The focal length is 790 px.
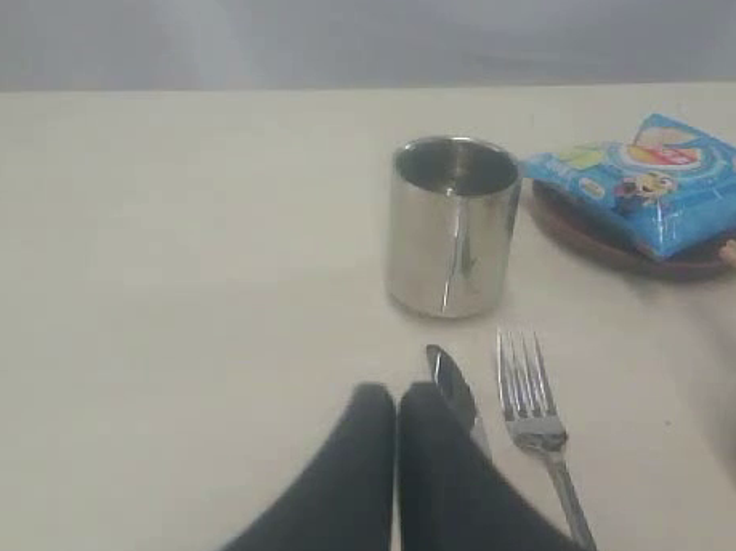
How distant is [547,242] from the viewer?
500mm

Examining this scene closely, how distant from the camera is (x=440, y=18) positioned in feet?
3.406

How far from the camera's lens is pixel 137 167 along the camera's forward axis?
0.570 m

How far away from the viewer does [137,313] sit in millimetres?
433

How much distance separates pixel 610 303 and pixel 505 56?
0.717 meters

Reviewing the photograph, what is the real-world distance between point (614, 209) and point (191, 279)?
25.1 centimetres

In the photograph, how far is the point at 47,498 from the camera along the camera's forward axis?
33.4 centimetres

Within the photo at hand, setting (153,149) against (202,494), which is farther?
(153,149)

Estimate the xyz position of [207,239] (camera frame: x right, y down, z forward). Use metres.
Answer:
(-0.099, -0.023, 0.496)

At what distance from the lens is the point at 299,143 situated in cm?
61.2

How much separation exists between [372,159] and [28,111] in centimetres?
28.1

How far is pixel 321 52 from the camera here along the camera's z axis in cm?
104.0

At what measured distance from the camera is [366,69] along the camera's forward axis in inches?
41.94

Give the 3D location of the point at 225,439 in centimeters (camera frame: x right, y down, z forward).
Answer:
(-6.4, 7.3, 36.1)

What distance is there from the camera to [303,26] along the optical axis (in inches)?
39.96

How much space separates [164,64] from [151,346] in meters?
0.694

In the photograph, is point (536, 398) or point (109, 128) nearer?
point (536, 398)

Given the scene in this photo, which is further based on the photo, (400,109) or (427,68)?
(427,68)

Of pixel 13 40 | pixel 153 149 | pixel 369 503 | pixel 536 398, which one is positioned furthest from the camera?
pixel 13 40

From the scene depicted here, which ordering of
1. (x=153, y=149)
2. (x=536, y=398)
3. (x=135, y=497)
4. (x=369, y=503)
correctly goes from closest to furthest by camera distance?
1. (x=369, y=503)
2. (x=135, y=497)
3. (x=536, y=398)
4. (x=153, y=149)

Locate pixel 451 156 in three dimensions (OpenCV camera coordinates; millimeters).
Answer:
(46, -66, 432)

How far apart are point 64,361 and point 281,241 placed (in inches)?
5.85

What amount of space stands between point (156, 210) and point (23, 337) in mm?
134
